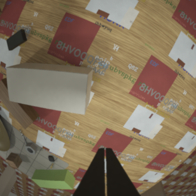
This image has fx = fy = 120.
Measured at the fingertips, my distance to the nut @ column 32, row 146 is 28.6 cm.
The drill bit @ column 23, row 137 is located 30.3 cm from the end effector's fingertips.
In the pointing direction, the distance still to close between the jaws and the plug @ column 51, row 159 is 13.8 cm.
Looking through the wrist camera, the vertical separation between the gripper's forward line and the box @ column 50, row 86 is 3.1 cm up.
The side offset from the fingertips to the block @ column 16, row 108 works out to 19.0 cm to the left.
